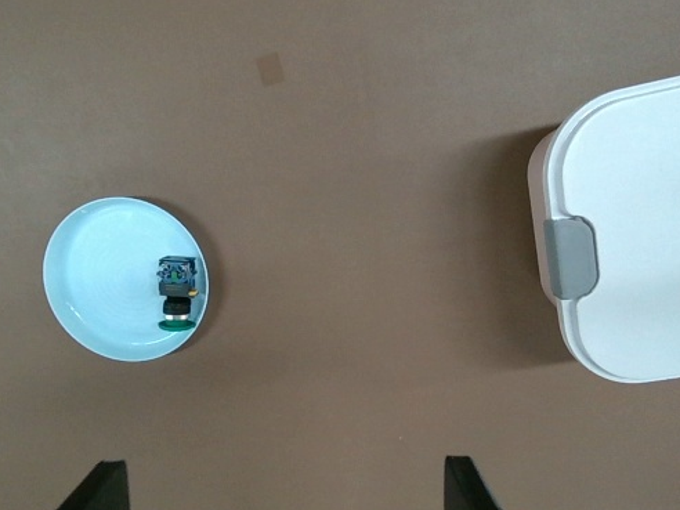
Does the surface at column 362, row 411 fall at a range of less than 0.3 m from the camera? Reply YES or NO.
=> NO
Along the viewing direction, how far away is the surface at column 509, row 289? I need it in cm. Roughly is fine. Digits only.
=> 59
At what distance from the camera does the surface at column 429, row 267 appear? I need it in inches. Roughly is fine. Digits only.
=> 23
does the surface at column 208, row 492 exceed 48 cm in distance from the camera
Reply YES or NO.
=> YES
